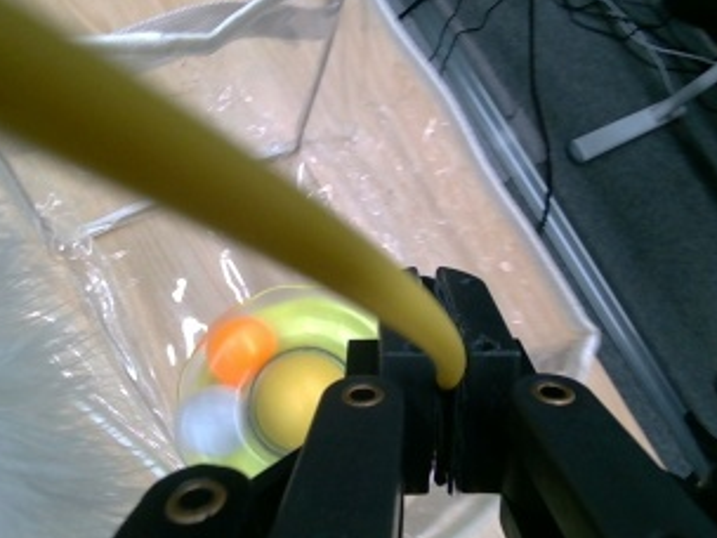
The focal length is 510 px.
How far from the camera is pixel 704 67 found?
5.568 ft

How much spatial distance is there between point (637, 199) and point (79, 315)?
4.937 feet

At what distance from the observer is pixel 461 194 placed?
1.586 ft

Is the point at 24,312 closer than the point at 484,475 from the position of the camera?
No

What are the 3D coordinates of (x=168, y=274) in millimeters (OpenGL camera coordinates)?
(-141, -4, -391)

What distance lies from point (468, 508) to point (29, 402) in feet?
1.075

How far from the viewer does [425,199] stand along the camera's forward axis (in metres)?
0.472

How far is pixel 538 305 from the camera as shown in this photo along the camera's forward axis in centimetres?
47.7

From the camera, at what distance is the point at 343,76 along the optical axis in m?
0.482

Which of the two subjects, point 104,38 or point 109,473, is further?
point 104,38

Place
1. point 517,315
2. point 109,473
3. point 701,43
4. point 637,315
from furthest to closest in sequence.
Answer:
point 701,43, point 637,315, point 517,315, point 109,473

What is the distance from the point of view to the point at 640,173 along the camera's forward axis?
148.6cm

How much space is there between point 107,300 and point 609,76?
1.659 m

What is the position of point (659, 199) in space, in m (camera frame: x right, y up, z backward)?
(0.898, 0.208, -1.479)

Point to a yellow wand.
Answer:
(126, 145)

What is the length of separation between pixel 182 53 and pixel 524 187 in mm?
1090

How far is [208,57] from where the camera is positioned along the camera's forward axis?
45.2 centimetres

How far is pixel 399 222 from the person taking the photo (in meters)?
0.457
